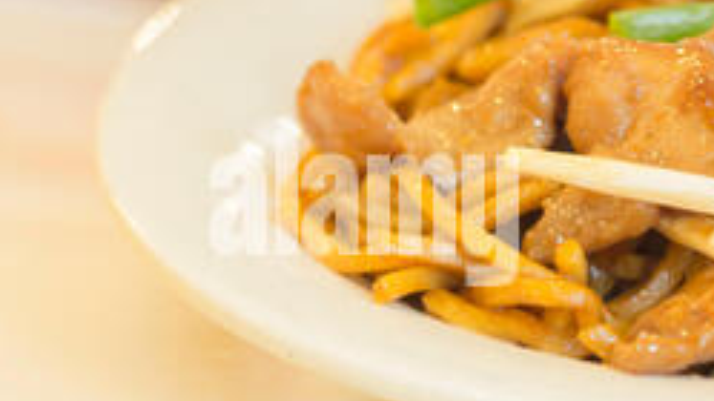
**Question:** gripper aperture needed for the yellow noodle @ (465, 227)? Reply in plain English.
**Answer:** That'd be about 0.004 meters.

